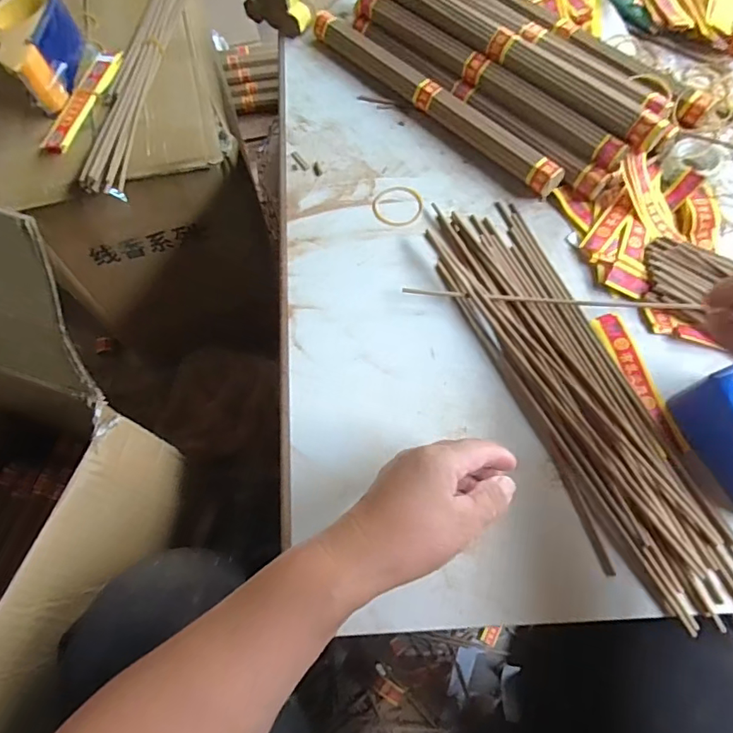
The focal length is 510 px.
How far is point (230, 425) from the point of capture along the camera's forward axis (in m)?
0.721

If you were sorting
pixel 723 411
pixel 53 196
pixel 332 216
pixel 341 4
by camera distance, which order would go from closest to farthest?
pixel 723 411 < pixel 332 216 < pixel 53 196 < pixel 341 4

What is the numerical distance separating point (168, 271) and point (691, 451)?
613 millimetres

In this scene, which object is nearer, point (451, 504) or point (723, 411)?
point (451, 504)

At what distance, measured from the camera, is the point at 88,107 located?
1.790 ft

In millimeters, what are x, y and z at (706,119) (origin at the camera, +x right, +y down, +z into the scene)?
(331, -240, 516)

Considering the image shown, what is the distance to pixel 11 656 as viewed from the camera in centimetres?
34.7

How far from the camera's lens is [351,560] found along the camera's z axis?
0.849ft

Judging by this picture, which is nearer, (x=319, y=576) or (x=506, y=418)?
(x=319, y=576)

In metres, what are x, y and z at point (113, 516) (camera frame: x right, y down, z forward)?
(-0.211, 0.125, 0.410)

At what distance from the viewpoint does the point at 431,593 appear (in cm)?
33.6

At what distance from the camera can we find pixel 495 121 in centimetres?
49.2

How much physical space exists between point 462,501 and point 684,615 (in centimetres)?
17.8

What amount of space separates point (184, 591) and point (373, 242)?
31.5 centimetres

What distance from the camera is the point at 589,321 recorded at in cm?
41.8

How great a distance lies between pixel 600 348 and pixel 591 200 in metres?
0.146

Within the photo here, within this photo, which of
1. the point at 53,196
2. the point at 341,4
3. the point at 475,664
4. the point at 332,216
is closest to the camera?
the point at 332,216

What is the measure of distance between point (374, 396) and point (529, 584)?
0.169m

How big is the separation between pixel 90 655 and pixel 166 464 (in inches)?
7.23

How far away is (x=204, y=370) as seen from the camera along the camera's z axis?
30.98 inches

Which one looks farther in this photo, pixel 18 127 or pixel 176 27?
pixel 176 27

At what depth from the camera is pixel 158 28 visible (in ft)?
1.973

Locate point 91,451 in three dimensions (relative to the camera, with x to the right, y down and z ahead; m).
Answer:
(-0.217, 0.067, 0.388)
